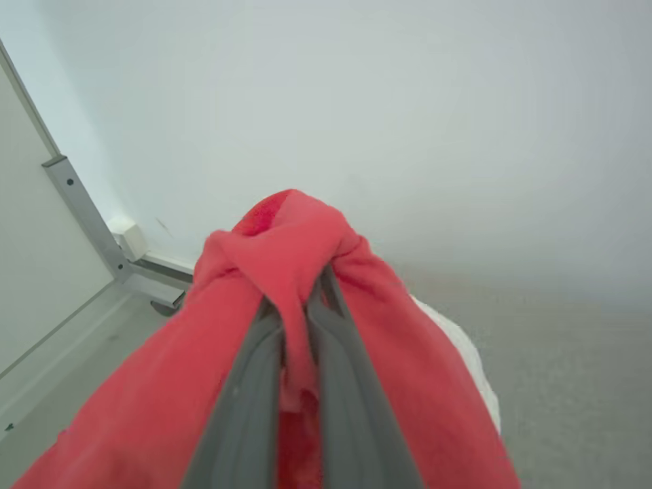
Q1. Give the depth of the wall near column 405, row 102 relative to the camera. Answer in cm.
A1. 39.2

Q2. Give me the range from the camera to the metal post near column 79, row 204. Answer in cm.
A2. 58.9

Q3. dist the metal post near column 79, row 204 to the wall near column 405, row 102? Answer in cm.
A3. 60.3

Q4. I need to know which of pixel column 41, row 36 and pixel column 648, row 284 is farther from the camera.
A4. pixel column 41, row 36

Q5. Please compare pixel column 428, row 246 and pixel column 378, row 21 and say which is nearer to the camera.
A5. pixel column 378, row 21

